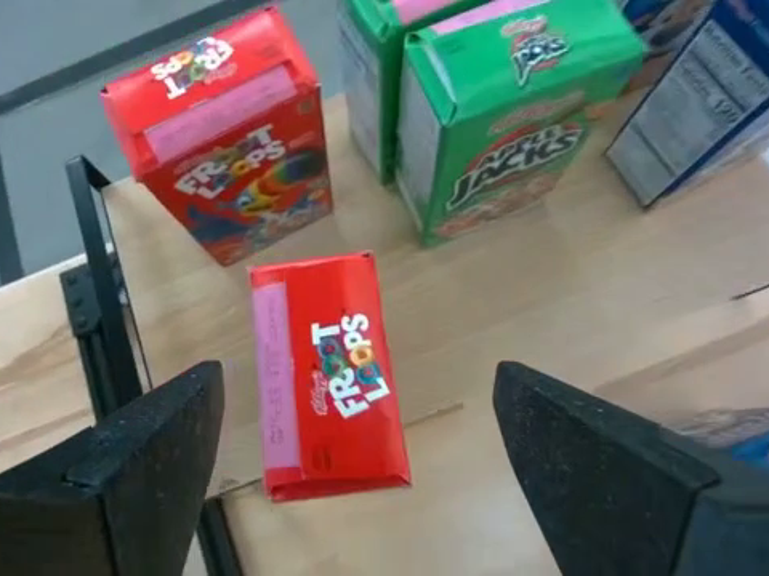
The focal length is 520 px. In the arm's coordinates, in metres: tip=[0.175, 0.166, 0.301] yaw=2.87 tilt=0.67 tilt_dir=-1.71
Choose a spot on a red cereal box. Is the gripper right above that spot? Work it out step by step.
Red cereal box: at (329, 399)
Going straight down, the gripper lands at: (365, 403)
Offset right in the picture ~ -0.010 m
Offset up in the picture ~ 0.001 m
Picture right, in the arm's axes = (cos(yaw), sin(yaw)) = (cos(2.87), sin(2.87)) = (-0.963, 0.268)
Picture up, in the arm's axes = (-sin(yaw), cos(yaw)) = (-0.268, -0.963)
Move = offset right * picture right + offset up * picture up = -0.010 * (-0.963, 0.268) + 0.001 * (-0.268, -0.963) = (0.009, -0.004) m
New position = tip + move = (0.175, 0.166) + (0.009, -0.004) = (0.184, 0.162) m
Length of the move = sqrt(0.009**2 + (-0.004)**2) = 0.010 m
Lined up (within 0.02 m)? 0.010 < 0.02, so yes
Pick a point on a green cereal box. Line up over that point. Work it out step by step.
Green cereal box: at (518, 71)
Going straight down, the gripper lands at: (365, 403)
Offset right in the picture ~ 0.054 m
Offset up in the picture ~ 0.107 m
Picture right, in the arm's axes = (cos(yaw), sin(yaw)) = (cos(2.87), sin(2.87)) = (-0.963, 0.268)
Picture up, in the arm's axes = (-sin(yaw), cos(yaw)) = (-0.268, -0.963)
Move = offset right * picture right + offset up * picture up = 0.054 * (-0.963, 0.268) + 0.107 * (-0.268, -0.963) = (-0.081, -0.089) m
New position = tip + move = (0.175, 0.166) + (-0.081, -0.089) = (0.094, 0.077) m
Length of the move = sqrt((-0.081)**2 + (-0.089)**2) = 0.120 m
Lined up already (within 0.02 m)? 0.120 >= 0.02, so no
